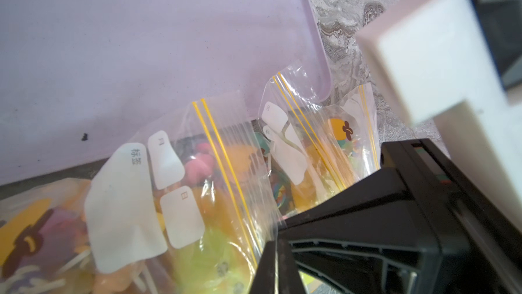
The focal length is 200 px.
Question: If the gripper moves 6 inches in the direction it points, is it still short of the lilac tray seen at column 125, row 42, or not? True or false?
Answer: false

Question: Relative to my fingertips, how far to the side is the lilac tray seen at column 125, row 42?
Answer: Best guess: 4.8 inches to the left.

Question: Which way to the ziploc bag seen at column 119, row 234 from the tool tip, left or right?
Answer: Left for the ziploc bag seen at column 119, row 234.

